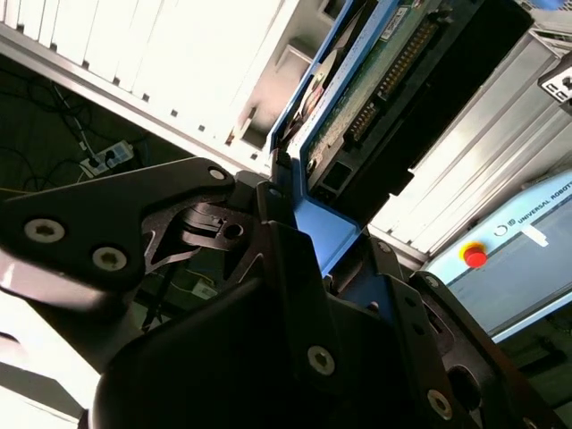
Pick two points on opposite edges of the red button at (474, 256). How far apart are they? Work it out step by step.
True size ≈ 3.1 cm
Edge pixels: (469, 247), (481, 266)
Size in pixels = √((481 - 469)² + (266 - 247)²) = 22 px
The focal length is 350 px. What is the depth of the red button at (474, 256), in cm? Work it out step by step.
Distance = focal length × true size / size in pixels = 350 × 3.1 / 22 = 49.3 cm
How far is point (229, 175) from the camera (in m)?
0.112
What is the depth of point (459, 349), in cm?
10.5
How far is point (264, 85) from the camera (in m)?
0.438
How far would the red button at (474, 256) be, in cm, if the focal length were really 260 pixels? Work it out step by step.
Distance = focal length × true size / size in pixels = 260 × 3.1 / 22 = 36.6 cm
